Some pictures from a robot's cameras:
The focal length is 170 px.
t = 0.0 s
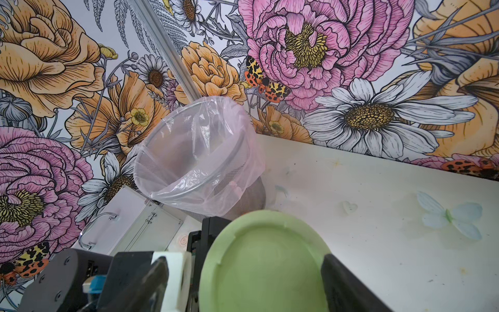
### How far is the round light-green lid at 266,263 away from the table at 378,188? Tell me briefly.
Best guess: 495mm.

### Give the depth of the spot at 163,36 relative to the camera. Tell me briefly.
It's 590mm away.

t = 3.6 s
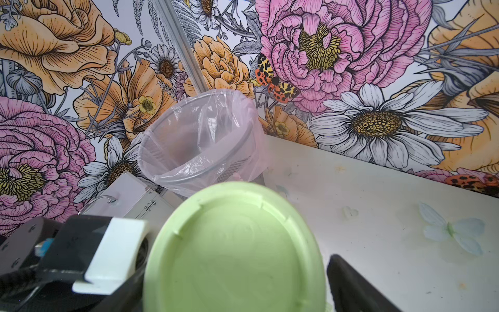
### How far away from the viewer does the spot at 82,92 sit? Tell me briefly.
Around 469mm.

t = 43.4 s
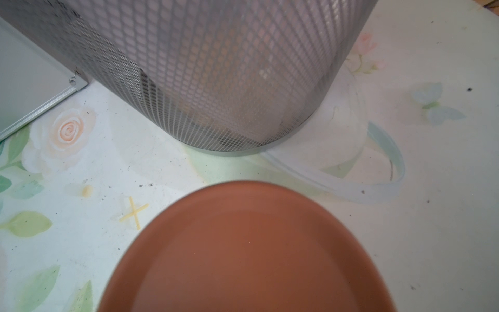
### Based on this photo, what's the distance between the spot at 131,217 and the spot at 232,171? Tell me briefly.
About 109mm, straight-line.

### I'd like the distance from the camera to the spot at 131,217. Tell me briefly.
Its depth is about 174mm.

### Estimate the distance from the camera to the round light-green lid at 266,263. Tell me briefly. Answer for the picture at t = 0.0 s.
103mm.

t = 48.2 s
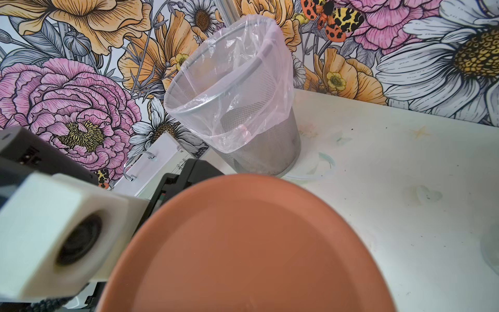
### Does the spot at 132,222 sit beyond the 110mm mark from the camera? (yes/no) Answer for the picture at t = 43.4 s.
yes

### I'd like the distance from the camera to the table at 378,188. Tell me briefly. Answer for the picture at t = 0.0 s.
The table at 378,188 sits about 462mm away.

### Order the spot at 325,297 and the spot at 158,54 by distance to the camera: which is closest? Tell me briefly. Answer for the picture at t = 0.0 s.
The spot at 325,297, I think.

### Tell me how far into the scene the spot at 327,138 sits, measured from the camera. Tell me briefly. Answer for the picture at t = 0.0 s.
Roughly 568mm.

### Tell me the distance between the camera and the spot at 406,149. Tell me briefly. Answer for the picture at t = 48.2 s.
I'd estimate 365mm.

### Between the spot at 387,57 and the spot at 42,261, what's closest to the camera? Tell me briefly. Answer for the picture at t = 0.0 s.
The spot at 387,57 sits closer.

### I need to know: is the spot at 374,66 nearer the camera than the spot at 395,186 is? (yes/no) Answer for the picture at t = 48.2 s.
no

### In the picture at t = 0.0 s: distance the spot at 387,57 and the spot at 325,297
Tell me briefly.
Around 428mm, point to point.

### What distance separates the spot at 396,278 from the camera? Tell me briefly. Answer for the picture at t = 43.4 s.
I'd estimate 137mm.

